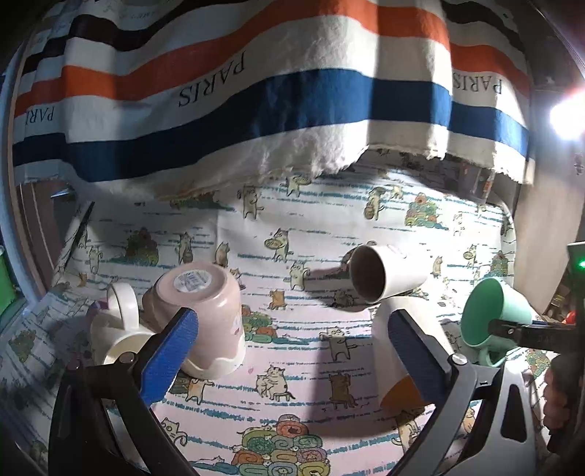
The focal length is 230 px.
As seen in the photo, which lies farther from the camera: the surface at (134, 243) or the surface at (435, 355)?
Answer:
the surface at (134, 243)
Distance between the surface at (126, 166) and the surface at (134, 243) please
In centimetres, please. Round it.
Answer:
15 centimetres
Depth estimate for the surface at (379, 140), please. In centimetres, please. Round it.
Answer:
28 centimetres
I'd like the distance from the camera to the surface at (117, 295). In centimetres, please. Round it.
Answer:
13 centimetres
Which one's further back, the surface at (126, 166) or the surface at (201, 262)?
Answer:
the surface at (126, 166)
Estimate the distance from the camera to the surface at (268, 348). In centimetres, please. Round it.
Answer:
23 centimetres
